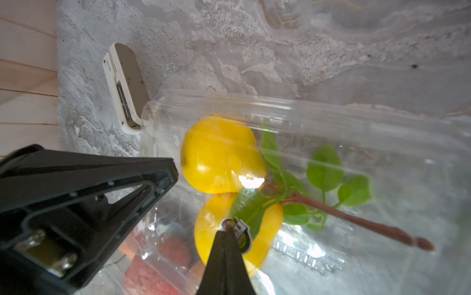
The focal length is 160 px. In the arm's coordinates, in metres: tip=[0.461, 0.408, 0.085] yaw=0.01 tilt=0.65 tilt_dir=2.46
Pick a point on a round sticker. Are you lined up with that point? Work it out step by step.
Round sticker: at (239, 233)
Going straight down, the gripper lands at: (263, 200)
Gap right in the picture ≈ 0.007 m (measured in the arm's xy plane; from this camera angle, the point appears left of the landing spot)
Gap up in the picture ≈ 0.005 m (measured in the arm's xy plane; from this camera angle, the point appears below the landing spot)
Picture right, in the arm's axes = (cos(yaw), sin(yaw)) = (cos(0.01), sin(0.01)) = (1.000, 0.010)
Picture up, in the arm's axes = (-sin(yaw), cos(yaw)) = (-0.010, 1.000)
Move = gap right · picture right + gap up · picture up = 0.007 · (1.000, 0.010) + 0.005 · (-0.010, 1.000) = (0.007, 0.005) m
Goal = tip + move = (0.461, 0.408) + (0.007, 0.005) = (0.468, 0.413) m
Distance to move = √(0.007² + 0.005²) = 0.009 m
Lined up (within 0.02 m)? 0.009 < 0.02, so yes
